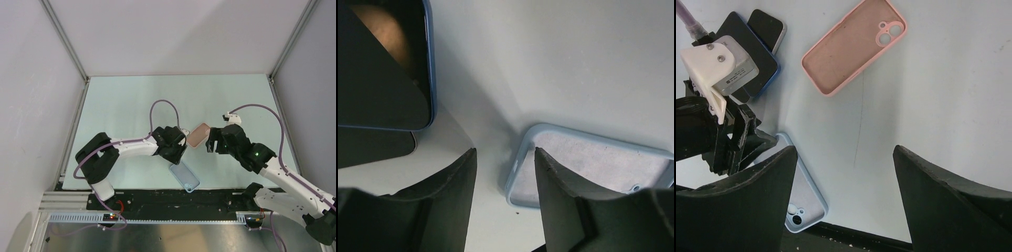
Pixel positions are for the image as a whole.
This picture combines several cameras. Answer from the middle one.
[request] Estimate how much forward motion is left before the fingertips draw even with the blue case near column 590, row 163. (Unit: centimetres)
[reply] 0.7
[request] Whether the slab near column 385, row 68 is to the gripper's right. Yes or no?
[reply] no
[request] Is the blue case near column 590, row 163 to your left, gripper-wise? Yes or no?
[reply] no
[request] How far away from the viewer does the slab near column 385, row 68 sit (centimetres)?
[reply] 9.8
